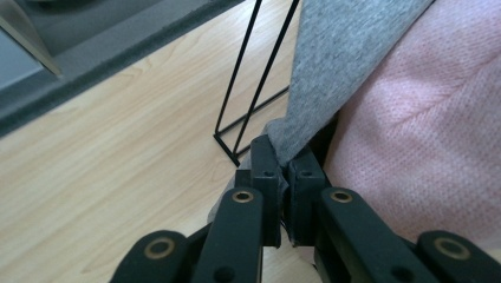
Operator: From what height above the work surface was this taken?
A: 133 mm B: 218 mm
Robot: B: 218 mm
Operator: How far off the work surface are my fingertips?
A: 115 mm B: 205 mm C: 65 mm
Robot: A: 115 mm
